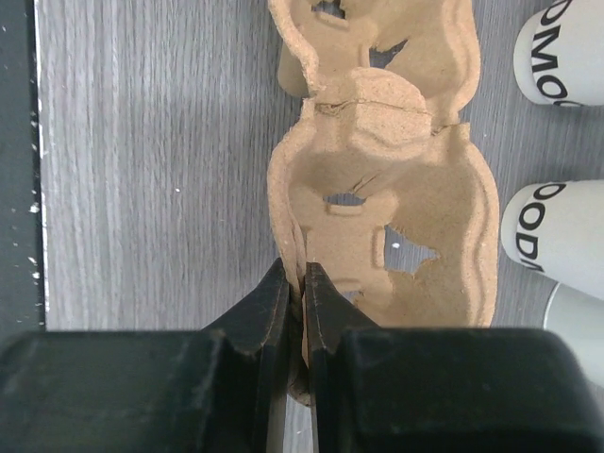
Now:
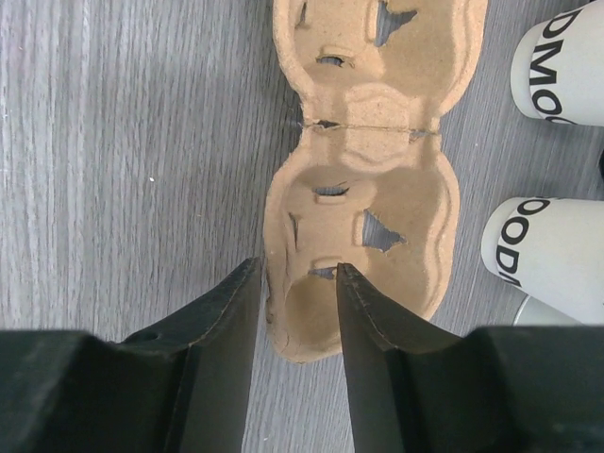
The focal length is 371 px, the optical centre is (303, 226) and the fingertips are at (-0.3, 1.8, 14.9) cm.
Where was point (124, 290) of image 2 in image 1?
[159, 291]
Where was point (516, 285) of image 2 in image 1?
[540, 271]
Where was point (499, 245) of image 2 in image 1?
[518, 232]
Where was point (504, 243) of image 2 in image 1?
[522, 230]
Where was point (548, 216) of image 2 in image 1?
[564, 199]
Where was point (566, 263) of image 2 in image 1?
[585, 243]
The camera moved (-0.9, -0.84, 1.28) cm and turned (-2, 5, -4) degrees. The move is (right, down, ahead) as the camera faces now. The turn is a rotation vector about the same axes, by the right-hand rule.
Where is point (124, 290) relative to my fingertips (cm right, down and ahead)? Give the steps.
In image 1: (159, 291)
Lens distortion: small
Without the rotation = (159, 291) rotated by (2, -5, 4) degrees = (117, 268)
Disparity in y = 268 - 290 = -22 px
Pixels from centre = 268 - 226 = 42 px
Depth = (focal length × move down - pixels from centre × move ahead) / disparity = (371 × (-0.84) - 42 × 1.28) / (-22) = (-311.64 - 53.76) / (-22) = -365.4 / (-22) = 16.6 cm
Right of the camera = (x - centre x) × depth / focal length = (124 - 303) × 16.6 / 371 = -8.0 cm
Down from the camera = (y - centre y) × depth / focal length = (290 - 226) × 16.6 / 371 = 2.9 cm
From the fingertips = (right, down, depth) - fingertips = (-8.0, 2.9, 16.6) - (-0.3, 1.8, 14.9) = (-7.7, 1.1, 1.7) cm
Between the fingers? no
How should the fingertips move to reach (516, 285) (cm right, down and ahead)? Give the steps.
In image 1: (540, 271)
Lens distortion: small
Without the rotation = (540, 271) rotated by (2, -5, 4) degrees = (493, 270)
Disparity in x = 493 - 516 = -23 px
Pixels from centre = 493 - 303 = 190 px
Depth = (focal length × move right - pixels from centre × move ahead) / disparity = (371 × (-0.9) - 190 × 1.28) / (-23) = (-333.9 - 243.2) / (-23) = -577.1 / (-23) = 25.1 cm
Right of the camera ≈ 14.6 cm
Down from the camera ≈ 4.1 cm
From the fingertips = (right, down, depth) - fingertips = (14.6, 4.1, 25.1) - (-0.3, 1.8, 14.9) = (14.9, 2.3, 10.2) cm
Between the fingers? no
